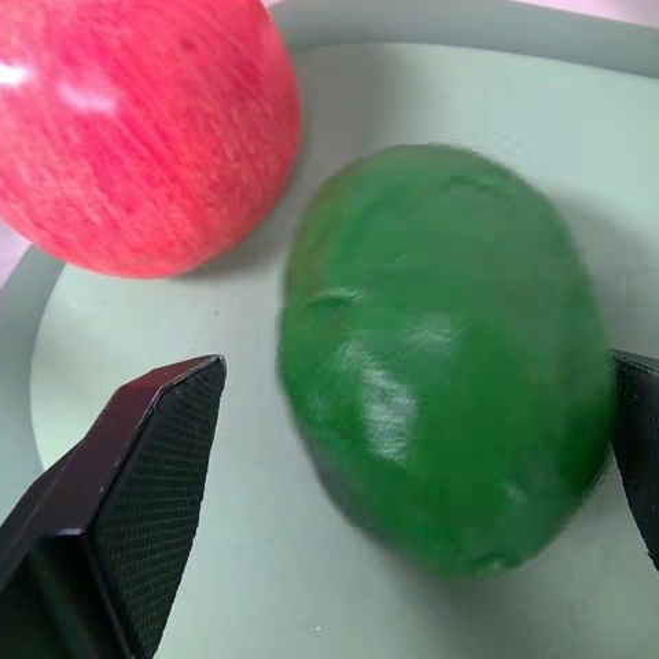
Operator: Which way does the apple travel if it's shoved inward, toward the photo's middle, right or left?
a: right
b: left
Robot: a
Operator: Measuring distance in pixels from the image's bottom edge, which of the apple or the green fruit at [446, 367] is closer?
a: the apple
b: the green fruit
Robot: b
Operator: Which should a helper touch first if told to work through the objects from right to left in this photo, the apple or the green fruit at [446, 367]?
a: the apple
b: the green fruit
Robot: b
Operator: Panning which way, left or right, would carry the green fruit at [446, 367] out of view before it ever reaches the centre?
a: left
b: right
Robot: a
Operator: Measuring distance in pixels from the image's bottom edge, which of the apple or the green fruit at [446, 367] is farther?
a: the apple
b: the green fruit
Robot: a
